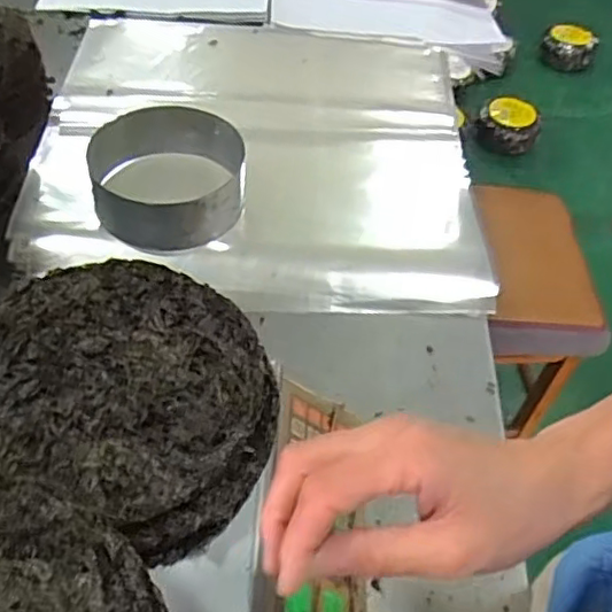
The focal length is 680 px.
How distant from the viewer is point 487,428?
72.7 cm

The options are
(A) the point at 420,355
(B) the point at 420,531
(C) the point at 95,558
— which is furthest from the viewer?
(A) the point at 420,355

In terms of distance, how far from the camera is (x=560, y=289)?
3.190 ft

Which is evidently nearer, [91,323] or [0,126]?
[91,323]

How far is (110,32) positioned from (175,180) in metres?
0.375

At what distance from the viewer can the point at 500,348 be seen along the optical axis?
96.2 centimetres

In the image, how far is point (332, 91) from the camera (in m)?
0.990

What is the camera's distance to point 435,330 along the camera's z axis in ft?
2.607

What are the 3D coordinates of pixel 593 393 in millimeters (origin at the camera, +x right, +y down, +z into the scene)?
(605, 184, 1449)

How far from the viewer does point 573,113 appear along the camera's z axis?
174.9cm

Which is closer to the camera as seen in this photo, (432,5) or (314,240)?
(314,240)

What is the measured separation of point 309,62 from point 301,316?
1.536 feet

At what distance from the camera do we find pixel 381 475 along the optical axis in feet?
0.886

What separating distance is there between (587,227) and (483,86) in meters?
0.435

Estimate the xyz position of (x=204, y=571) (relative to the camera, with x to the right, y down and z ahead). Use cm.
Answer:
(-5.8, 15.1, 38.9)

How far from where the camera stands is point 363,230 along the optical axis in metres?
0.848

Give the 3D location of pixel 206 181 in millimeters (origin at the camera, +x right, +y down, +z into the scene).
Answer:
(-135, -168, 914)

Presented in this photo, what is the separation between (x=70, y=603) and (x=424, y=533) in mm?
162

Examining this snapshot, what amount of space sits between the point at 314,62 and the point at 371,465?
0.883 meters

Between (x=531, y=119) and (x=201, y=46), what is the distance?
87.2cm

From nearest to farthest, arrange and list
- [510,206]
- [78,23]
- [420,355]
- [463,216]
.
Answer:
[420,355], [463,216], [510,206], [78,23]

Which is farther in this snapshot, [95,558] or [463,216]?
[463,216]

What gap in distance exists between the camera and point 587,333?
94.6cm
